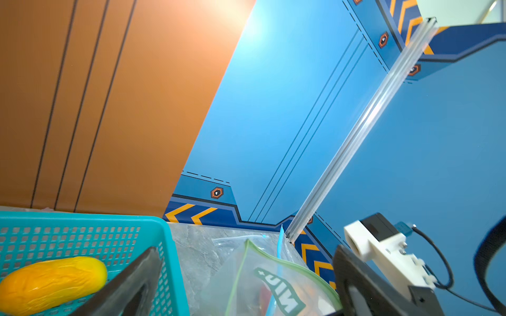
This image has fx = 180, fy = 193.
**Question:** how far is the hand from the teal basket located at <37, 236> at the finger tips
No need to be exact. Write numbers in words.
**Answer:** thirty-seven centimetres

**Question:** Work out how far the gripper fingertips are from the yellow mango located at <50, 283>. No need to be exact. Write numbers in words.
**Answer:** thirty-five centimetres

